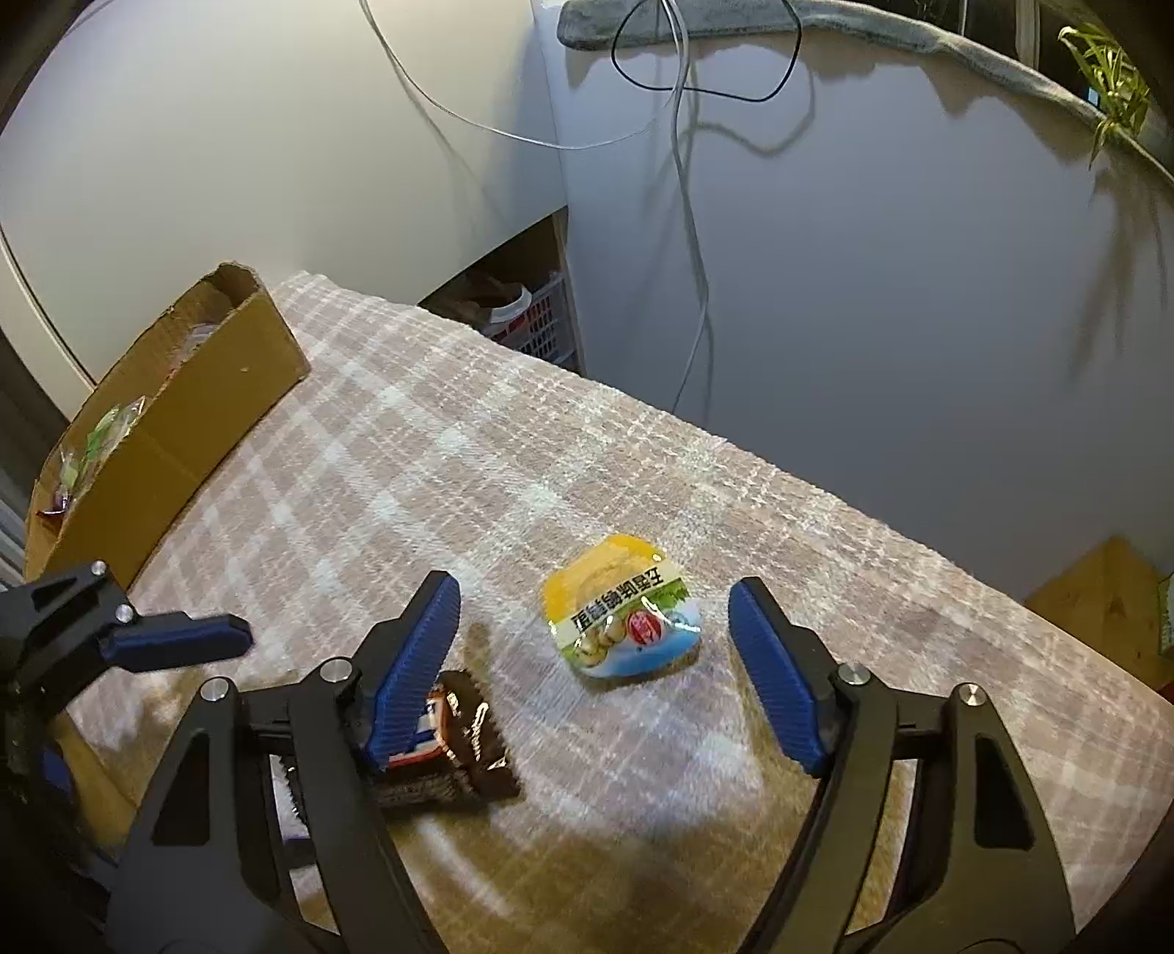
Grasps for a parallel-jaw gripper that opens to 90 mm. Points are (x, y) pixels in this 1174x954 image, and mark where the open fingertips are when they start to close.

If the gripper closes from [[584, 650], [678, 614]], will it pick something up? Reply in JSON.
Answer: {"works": false, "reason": "too_narrow"}

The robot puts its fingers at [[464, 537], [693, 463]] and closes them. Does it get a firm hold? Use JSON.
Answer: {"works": false, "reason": "misses"}

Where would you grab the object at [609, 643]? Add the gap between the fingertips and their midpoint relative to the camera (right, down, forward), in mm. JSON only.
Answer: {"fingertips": [[518, 632], [723, 584]], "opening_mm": 63, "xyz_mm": [9, 43, 128]}

